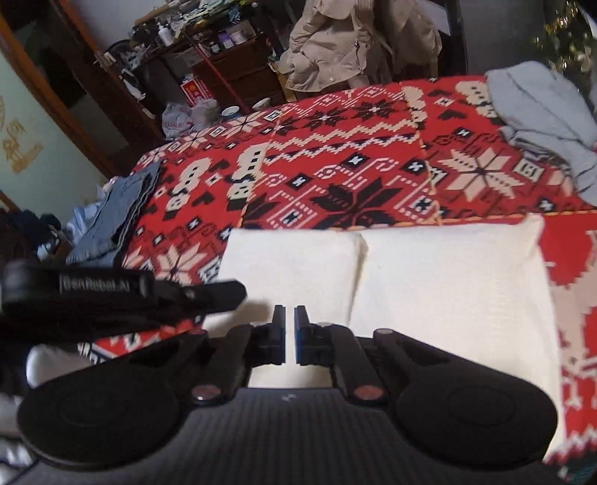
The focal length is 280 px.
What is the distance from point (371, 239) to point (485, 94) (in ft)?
1.11

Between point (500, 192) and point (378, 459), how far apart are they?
0.935 feet

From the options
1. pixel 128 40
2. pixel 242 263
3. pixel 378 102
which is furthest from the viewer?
pixel 128 40

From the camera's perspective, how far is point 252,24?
1.24m

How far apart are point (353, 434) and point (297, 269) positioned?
0.621 ft

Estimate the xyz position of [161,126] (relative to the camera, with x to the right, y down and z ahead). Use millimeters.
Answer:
(-1008, -946, 1917)

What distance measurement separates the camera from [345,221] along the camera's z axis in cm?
27.7

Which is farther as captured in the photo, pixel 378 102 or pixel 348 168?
pixel 378 102

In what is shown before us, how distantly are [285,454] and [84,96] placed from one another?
11.256 ft

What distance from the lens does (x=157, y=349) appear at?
2.80 inches

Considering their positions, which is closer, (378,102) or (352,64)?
(378,102)

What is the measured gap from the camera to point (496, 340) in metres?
0.14

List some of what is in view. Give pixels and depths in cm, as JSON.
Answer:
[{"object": "white knit garment", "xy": [428, 291], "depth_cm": 18.5}]

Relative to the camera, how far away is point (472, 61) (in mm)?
900

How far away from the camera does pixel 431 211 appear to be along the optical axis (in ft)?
0.79

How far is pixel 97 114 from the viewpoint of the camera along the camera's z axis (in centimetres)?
227.7

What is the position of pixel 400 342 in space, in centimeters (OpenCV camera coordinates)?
(3.4, 3.0, 7.6)

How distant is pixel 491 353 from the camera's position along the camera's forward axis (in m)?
0.14
